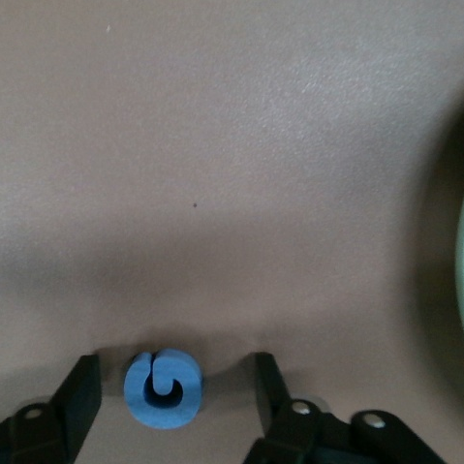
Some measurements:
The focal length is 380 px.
> Judging by the image, how wide do you think the blue curled letter at (163, 387) is?
0.032 meters
> If I'm looking through this camera, how far away is the blue curled letter at (163, 387)?
0.150 meters
